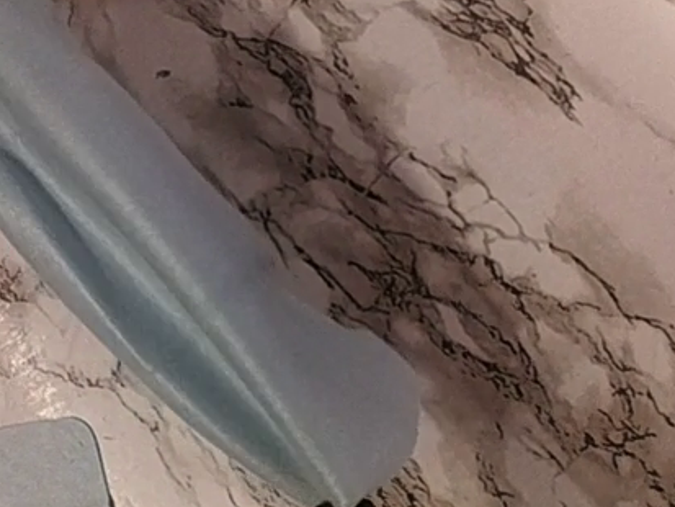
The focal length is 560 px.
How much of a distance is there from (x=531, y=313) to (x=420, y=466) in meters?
0.057

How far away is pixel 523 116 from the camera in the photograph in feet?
0.589

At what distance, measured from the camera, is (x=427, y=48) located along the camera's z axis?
7.32 inches

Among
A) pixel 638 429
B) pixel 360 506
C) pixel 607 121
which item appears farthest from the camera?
pixel 607 121

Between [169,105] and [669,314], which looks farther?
[169,105]

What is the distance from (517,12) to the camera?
0.189 meters

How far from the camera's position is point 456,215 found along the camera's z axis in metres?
0.173

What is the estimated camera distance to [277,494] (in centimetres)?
15.6

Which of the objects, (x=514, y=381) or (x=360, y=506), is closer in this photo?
(x=360, y=506)

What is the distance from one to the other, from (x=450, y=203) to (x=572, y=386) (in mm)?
69

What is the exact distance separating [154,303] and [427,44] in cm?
13.6

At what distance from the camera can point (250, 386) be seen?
9.2 centimetres

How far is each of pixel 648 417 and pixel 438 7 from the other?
0.158 m

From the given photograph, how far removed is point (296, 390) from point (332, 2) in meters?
0.151

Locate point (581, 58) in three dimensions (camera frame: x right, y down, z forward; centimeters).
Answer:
(8.9, -7.1, 18.4)

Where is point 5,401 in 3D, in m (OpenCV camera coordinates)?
(-0.111, 0.050, 0.163)

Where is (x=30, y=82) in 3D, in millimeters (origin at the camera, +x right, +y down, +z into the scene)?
(-56, -31, 90)

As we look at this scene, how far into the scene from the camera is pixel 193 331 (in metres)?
0.095

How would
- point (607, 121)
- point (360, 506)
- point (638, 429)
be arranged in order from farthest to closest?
point (607, 121) > point (638, 429) > point (360, 506)

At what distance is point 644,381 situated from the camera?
0.522 feet

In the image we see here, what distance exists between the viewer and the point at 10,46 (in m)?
0.089

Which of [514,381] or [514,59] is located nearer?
[514,381]

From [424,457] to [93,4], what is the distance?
204 mm
